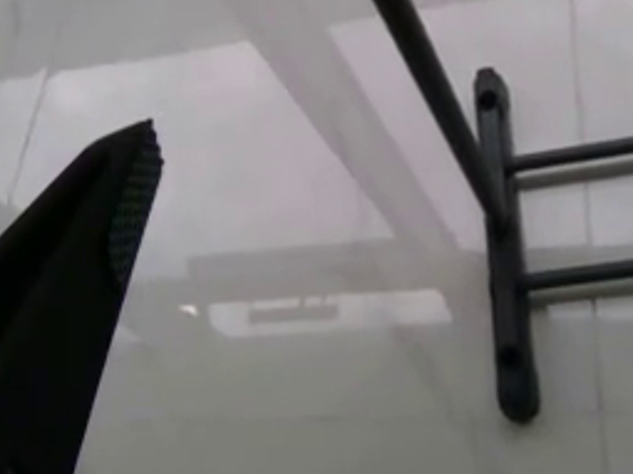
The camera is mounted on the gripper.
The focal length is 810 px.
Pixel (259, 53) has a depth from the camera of 39.3 inches.
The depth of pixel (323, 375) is 32.6 inches.
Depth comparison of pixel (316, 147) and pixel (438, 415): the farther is pixel (316, 147).
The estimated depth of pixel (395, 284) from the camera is 32.8 inches.
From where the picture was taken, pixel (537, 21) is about 34.4 inches away.
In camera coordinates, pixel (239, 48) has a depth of 39.8 inches.
